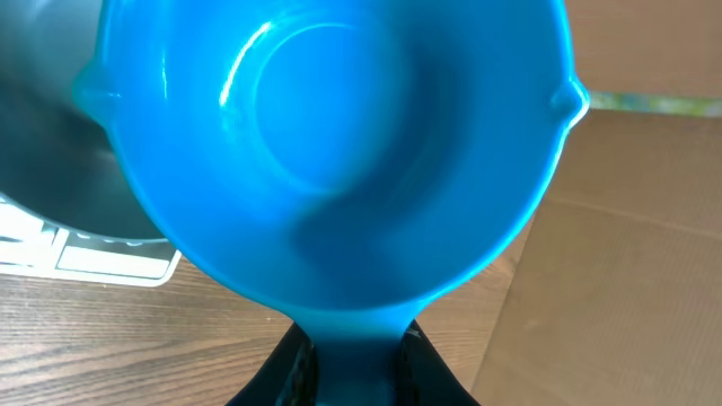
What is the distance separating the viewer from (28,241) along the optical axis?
0.720 feet

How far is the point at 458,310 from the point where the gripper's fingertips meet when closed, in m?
0.629

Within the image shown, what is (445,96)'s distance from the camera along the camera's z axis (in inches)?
4.25

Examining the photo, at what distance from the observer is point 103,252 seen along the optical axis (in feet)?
0.811

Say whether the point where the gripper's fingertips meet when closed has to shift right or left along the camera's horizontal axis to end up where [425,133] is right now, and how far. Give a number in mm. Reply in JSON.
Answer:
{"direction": "right", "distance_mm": 21}

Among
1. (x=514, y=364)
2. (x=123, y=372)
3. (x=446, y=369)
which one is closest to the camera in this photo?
(x=446, y=369)

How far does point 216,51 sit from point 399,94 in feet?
0.180

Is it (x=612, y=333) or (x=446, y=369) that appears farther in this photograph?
(x=612, y=333)

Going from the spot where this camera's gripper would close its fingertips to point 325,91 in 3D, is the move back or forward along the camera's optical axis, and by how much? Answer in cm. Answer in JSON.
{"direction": "forward", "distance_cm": 2.0}

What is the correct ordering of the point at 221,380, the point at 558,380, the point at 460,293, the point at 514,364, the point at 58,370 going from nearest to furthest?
the point at 58,370, the point at 221,380, the point at 460,293, the point at 558,380, the point at 514,364

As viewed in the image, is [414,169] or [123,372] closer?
[414,169]

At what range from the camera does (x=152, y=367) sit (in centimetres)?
30.8

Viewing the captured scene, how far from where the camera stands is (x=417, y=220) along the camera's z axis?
0.106 metres

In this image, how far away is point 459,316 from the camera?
68.6 cm

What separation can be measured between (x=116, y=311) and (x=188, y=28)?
0.269 m

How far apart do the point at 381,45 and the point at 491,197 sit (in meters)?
0.058

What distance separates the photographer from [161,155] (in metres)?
0.081

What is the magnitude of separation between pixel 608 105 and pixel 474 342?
1.891ft

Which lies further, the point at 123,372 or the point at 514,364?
the point at 514,364

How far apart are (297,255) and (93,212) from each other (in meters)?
0.147

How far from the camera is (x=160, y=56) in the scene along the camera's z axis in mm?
85

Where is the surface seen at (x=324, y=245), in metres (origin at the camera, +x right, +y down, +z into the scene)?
(-0.011, 0.012, 0.103)

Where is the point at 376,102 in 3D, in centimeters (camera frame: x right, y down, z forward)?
(0.4, -3.2, 11.6)

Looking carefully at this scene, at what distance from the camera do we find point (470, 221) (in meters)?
0.092

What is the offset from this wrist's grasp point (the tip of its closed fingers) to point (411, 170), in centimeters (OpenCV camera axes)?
(1.6, -4.4, 2.0)

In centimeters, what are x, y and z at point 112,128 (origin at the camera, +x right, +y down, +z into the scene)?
(-4.7, -1.4, 6.8)
